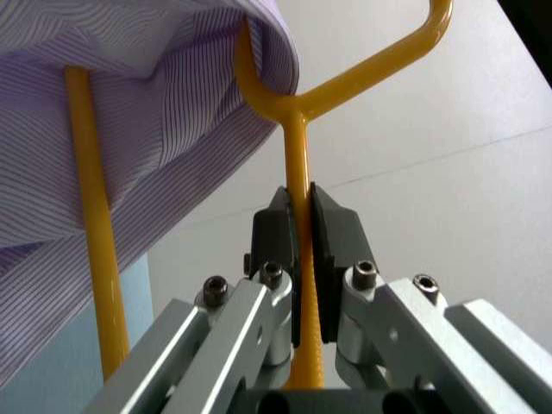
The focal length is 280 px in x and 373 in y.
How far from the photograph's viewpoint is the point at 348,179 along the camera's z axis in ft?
2.514

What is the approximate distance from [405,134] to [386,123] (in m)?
0.060

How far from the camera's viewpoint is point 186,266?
62.3 cm

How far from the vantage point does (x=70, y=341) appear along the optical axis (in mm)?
416

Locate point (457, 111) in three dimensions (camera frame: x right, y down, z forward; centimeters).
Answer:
(56.7, -22.3, 85.6)

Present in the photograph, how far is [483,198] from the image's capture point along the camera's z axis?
2.548 ft

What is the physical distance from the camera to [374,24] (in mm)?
988

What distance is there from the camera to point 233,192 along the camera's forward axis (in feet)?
2.306

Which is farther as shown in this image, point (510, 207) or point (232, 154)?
point (510, 207)

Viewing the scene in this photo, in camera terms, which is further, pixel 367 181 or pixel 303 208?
pixel 367 181

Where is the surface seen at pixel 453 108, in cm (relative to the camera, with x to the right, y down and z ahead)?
(55.6, -23.2, 85.9)

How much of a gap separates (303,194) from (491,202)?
0.884m

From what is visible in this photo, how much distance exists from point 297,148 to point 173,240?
570mm

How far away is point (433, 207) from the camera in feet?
2.512

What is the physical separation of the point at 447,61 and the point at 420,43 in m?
0.972

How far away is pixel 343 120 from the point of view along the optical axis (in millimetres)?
828

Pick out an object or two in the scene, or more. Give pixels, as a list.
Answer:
- shirt [129, 113]
